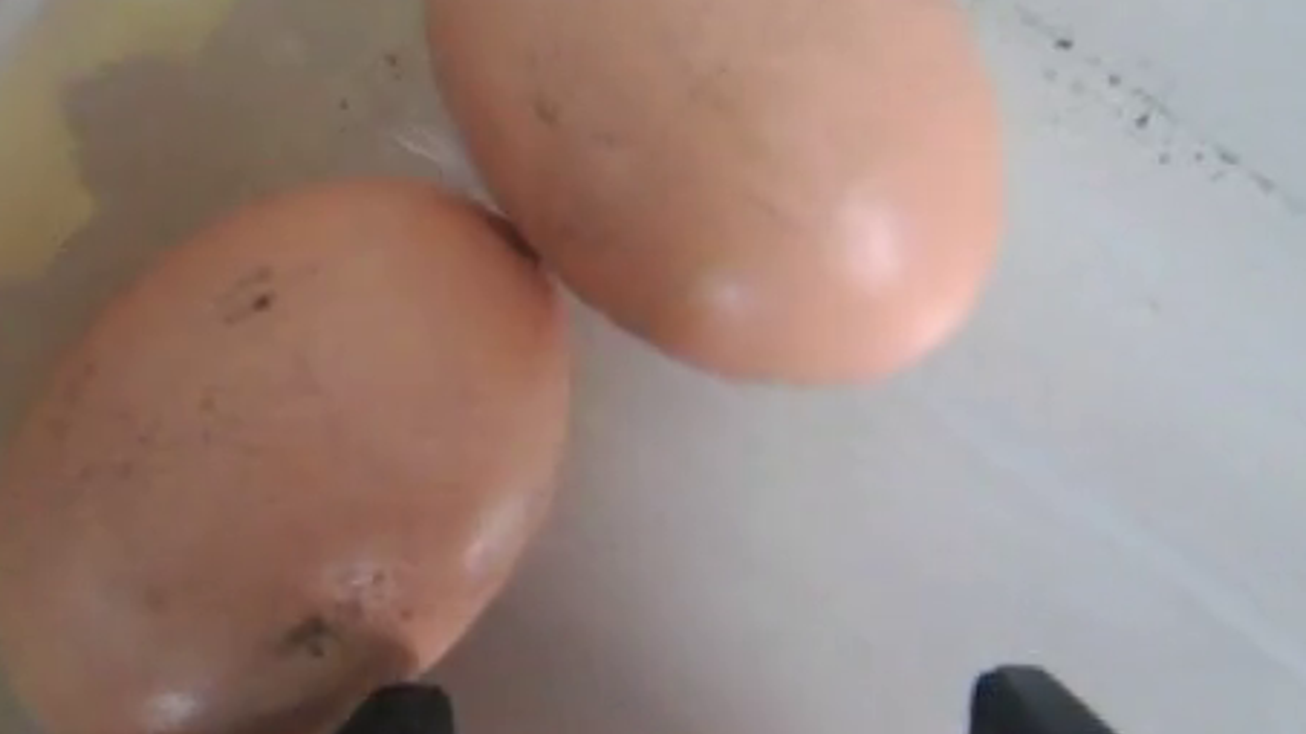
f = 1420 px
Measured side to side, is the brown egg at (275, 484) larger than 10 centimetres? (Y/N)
N

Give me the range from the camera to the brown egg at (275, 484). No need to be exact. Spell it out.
eleven centimetres

